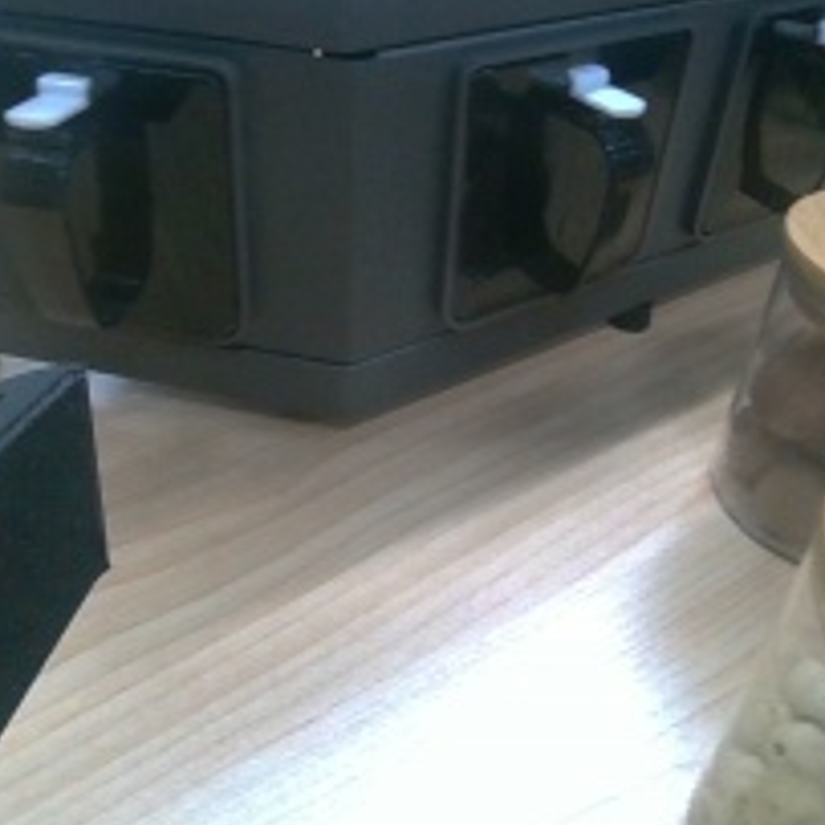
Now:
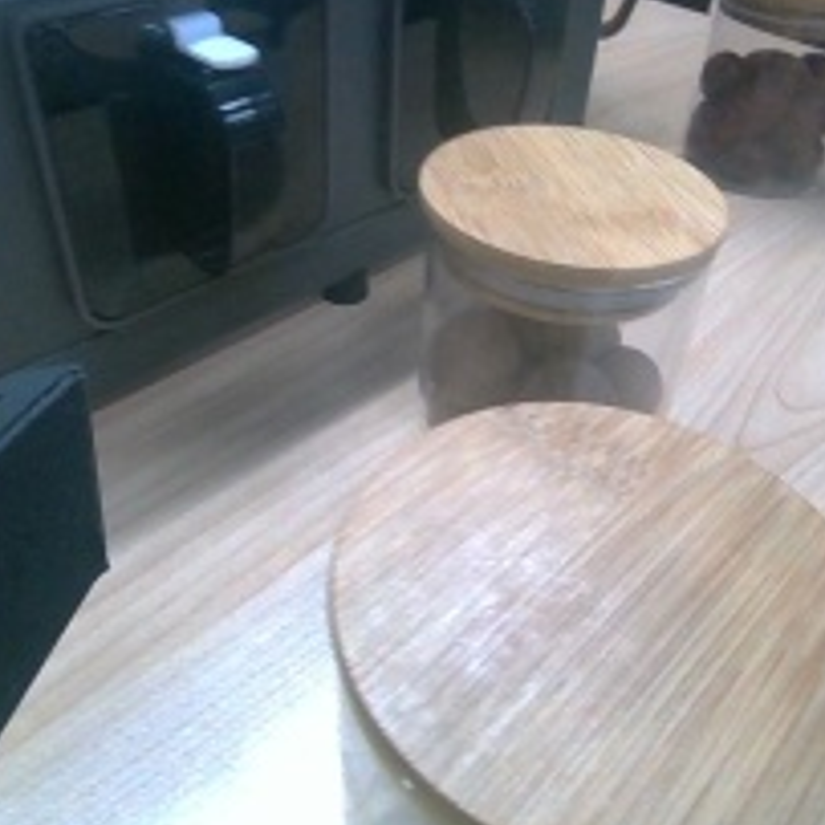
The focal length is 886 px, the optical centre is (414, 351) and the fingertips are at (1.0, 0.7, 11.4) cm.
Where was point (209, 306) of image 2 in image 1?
[534, 319]
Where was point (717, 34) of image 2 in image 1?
out of view
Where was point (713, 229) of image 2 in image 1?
out of view
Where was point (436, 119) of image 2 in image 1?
[742, 171]
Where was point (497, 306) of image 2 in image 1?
out of view
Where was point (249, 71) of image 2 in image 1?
[634, 120]
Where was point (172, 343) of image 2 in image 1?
[498, 349]
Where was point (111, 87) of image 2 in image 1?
[508, 123]
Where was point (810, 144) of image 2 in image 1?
out of view
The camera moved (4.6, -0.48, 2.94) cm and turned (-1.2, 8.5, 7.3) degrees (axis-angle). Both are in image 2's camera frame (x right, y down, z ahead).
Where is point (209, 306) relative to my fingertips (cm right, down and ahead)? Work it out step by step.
In image 1: (534, 319)
Lens distortion: small
Without the rotation = (534, 319) rotated by (1.2, -8.5, -7.3) degrees = (396, 294)
Shift in x = 396 − 209 = 187 px
Pixels from centre = 396 − 414 = -18 px
Depth = (focal length × move right − pixels from centre × move ahead) ÷ shift = (886 × 4.6 − (-18) × 2.94) ÷ 187 = (4075.6 − (-52.92)) ÷ 187 = 4128.52 ÷ 187 = 22.1 cm
Right of the camera = (x − centre x) × depth ÷ focal length = (209 − 414) × 22.1 ÷ 886 = -5.1 cm
Down from the camera = (y − centre y) × depth ÷ focal length = (306 − 351) × 22.1 ÷ 886 = -1.1 cm
From the fingertips = (right, down, depth) − fingertips = (-5.1, -1.1, 22.1) − (1.0, 0.7, 11.4) = (-6.1, -1.8, 10.7) cm
Between the fingers? no
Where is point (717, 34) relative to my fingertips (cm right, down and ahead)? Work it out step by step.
In image 1: out of view, so can't triangulate
Depth by eye ≈ 32.6 cm
Right of the camera = (x − centre x) × depth ÷ focal length = (717 − 414) × 32.6 ÷ 886 = 11.1 cm
Down from the camera = (y − centre y) × depth ÷ focal length = (34 − 351) × 32.6 ÷ 886 = -11.7 cm
From the fingertips = (right, down, depth) − fingertips = (11.1, -11.7, 32.6) − (1.0, 0.7, 11.4) = (10.1, -12.4, 21.2) cm
Between the fingers? no
